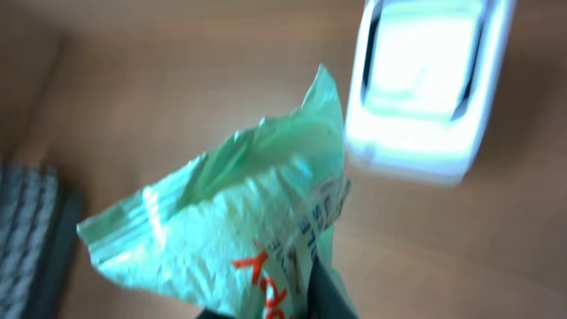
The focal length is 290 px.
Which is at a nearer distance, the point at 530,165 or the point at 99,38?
the point at 530,165

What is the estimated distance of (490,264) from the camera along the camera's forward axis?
8.34 inches

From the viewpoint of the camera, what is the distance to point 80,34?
0.621 m

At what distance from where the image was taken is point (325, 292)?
0.064 metres

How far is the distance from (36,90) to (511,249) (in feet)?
2.877

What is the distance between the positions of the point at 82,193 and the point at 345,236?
0.435 m

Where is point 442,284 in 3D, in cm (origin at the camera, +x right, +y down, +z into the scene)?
(12.6, 9.9, 22.2)

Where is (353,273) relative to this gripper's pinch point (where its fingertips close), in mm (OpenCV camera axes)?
(65, 67, 158)

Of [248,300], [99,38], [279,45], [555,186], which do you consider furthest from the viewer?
[99,38]

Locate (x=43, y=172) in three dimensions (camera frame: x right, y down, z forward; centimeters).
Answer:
(-36.8, 2.2, 44.2)

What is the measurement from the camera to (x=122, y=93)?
48.8cm

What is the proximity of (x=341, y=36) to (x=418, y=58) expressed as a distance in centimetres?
14.1

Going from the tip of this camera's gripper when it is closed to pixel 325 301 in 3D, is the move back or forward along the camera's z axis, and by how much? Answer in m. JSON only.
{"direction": "back", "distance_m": 0.034}

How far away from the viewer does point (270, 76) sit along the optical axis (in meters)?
0.350

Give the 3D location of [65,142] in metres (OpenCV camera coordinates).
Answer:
(-0.405, -0.030, 0.534)

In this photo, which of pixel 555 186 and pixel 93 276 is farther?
pixel 93 276

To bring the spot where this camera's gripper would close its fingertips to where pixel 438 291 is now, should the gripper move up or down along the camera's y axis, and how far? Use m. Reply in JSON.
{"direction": "down", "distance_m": 0.069}

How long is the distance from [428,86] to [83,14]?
2.142ft

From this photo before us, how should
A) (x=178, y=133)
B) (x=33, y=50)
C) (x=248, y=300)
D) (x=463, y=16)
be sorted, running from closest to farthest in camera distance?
1. (x=248, y=300)
2. (x=463, y=16)
3. (x=178, y=133)
4. (x=33, y=50)

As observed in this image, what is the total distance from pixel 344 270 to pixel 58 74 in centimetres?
70.9

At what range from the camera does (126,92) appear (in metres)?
0.485

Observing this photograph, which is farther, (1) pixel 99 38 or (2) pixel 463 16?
(1) pixel 99 38

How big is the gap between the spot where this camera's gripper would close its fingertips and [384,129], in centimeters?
15.0

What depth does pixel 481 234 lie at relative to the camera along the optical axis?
219 millimetres

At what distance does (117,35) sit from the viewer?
545mm

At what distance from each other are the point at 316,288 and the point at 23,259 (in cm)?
50.7

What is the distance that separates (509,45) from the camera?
0.241 metres
